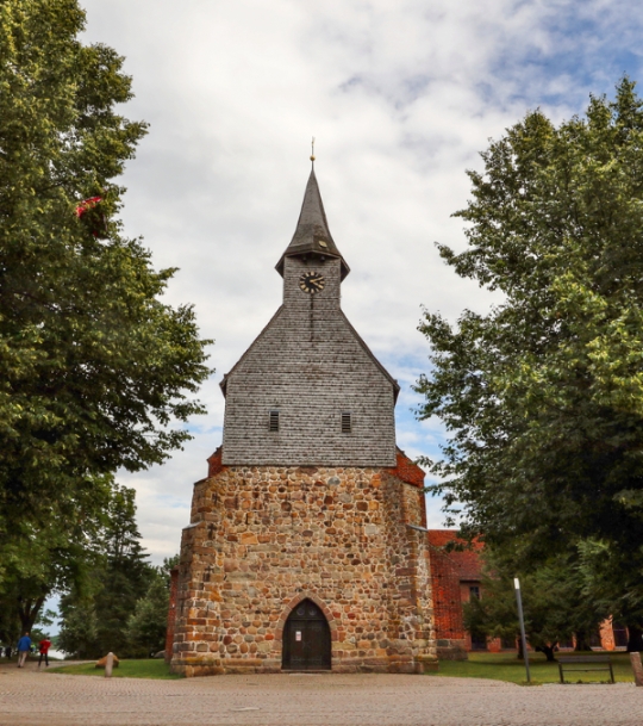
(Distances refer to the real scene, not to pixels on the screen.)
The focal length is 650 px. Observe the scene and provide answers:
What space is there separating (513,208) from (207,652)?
16659mm

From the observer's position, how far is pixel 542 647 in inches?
1179

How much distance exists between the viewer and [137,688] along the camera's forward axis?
15844mm

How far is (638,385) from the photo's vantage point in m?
11.3

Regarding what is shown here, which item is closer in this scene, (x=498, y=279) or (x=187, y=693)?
(x=187, y=693)

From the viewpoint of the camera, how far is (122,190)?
1609cm

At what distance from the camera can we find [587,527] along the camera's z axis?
14.5 meters

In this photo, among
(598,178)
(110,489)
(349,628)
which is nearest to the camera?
(598,178)

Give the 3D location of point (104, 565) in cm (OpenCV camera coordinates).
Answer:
(-1175, 1094, 3528)

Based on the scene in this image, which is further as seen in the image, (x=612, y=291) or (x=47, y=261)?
(x=612, y=291)

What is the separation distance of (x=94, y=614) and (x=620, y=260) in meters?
46.8

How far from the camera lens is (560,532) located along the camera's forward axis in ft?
51.5

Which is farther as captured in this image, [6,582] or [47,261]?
[6,582]

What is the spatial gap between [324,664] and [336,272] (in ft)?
50.6

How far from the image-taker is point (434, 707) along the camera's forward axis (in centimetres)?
1068

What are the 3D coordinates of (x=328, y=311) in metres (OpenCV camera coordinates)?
(0.27, -2.12, 26.97)

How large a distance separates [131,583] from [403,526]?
3875 cm

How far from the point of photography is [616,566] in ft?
49.9

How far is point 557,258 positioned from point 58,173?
11.0 meters

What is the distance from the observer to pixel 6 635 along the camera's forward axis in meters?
45.3

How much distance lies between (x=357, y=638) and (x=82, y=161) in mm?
17240

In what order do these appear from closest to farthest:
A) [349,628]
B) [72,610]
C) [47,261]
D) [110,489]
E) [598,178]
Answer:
1. [47,261]
2. [598,178]
3. [349,628]
4. [110,489]
5. [72,610]

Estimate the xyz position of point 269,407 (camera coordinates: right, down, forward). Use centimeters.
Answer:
(-197, 168, 2484)
